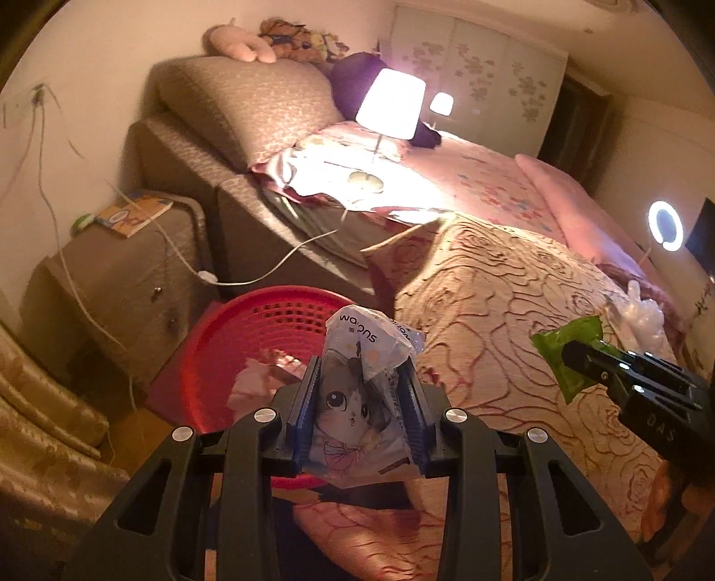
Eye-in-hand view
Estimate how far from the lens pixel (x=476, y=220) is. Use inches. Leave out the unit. 14.6
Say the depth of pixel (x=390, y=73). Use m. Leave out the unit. 0.533
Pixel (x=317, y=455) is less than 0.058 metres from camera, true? no
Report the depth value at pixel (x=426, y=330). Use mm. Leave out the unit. 277
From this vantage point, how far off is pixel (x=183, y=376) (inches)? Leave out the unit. 8.1
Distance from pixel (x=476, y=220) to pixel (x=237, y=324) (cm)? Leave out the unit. 35.0
